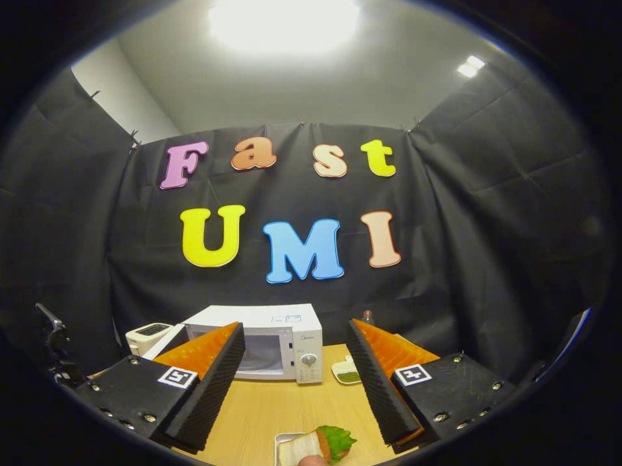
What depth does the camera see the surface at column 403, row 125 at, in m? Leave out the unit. 1.143
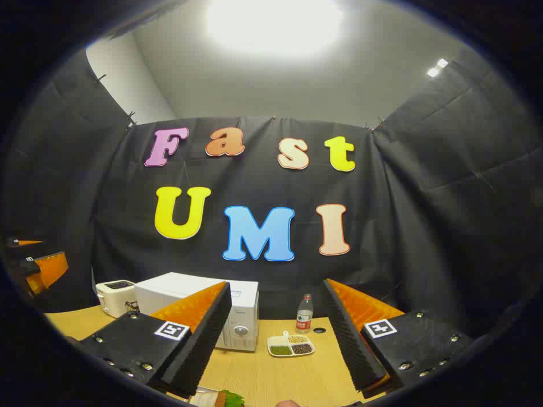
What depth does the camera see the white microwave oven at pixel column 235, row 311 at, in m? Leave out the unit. 0.415
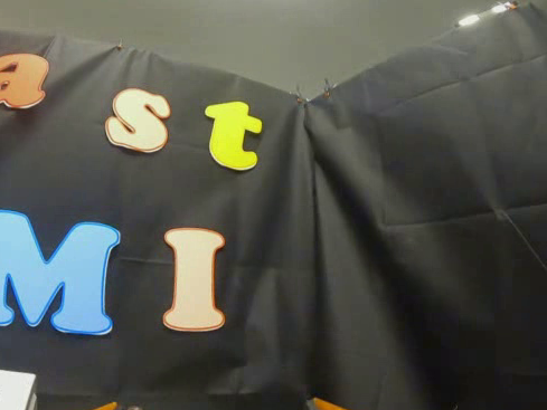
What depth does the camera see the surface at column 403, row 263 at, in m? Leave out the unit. 0.828
